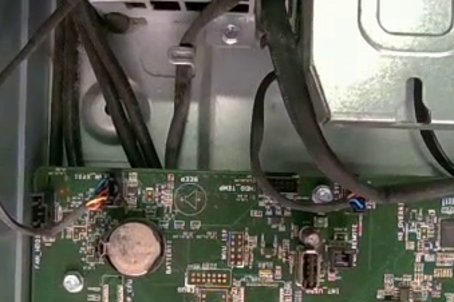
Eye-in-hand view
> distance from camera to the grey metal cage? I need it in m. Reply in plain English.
0.122 meters from the camera.
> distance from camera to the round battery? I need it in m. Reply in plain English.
0.197 meters from the camera.
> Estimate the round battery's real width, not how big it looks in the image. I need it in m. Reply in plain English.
About 0.022 meters across.
